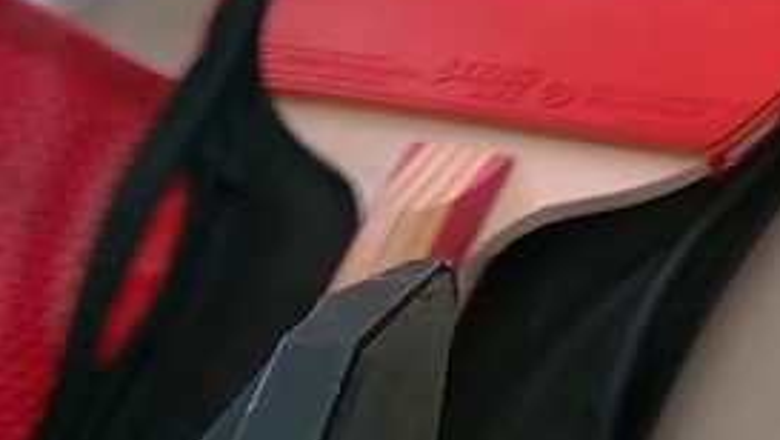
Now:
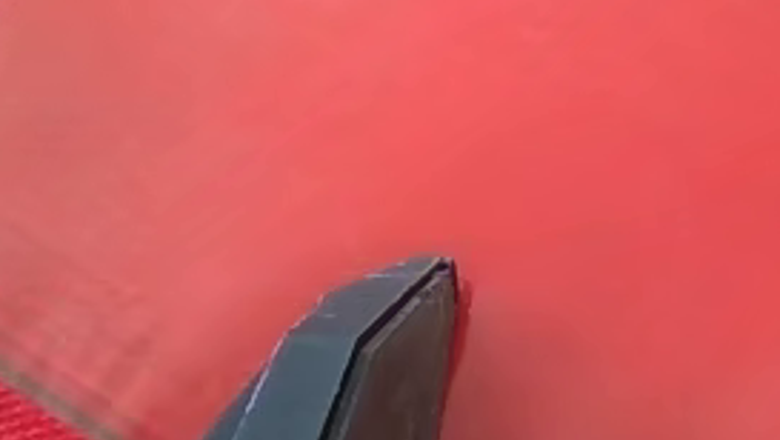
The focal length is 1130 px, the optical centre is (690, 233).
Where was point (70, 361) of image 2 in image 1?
out of view
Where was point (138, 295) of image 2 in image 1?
out of view
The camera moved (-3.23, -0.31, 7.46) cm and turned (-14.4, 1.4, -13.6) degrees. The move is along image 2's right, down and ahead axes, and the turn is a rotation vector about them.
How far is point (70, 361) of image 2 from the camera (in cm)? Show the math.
Same point in image 1: out of view, so can't triangulate
Estimated depth ≈ 12.8 cm
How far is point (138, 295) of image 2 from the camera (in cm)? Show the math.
Same point in image 1: out of view, so can't triangulate
Estimated depth ≈ 13.1 cm
